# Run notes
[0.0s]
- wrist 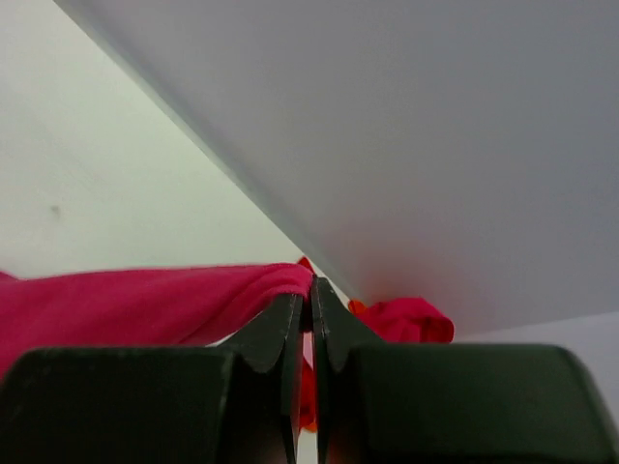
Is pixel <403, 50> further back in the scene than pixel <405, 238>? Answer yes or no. No.
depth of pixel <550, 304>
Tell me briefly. Close to 0.631 m.
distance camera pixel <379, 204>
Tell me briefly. Approximately 0.643 m.
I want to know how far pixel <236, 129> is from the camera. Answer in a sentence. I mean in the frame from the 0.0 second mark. Pixel <236, 129> sits about 0.666 m away.
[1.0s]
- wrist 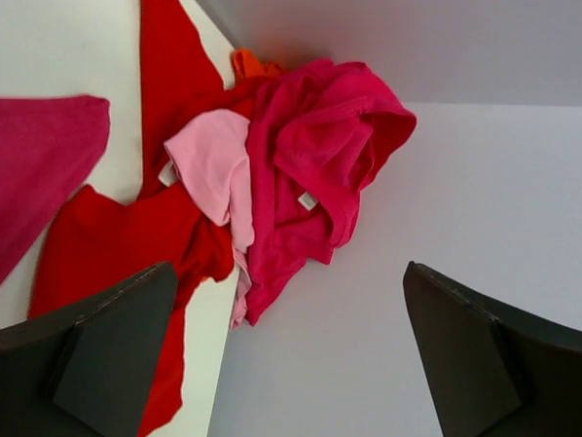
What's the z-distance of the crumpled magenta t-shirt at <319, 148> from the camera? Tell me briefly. Looks like 0.399 m.
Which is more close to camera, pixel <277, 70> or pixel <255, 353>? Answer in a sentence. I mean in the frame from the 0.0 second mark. Pixel <255, 353> is closer to the camera.
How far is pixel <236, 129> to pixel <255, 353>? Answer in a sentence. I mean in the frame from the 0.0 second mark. My estimate is 0.635 m.
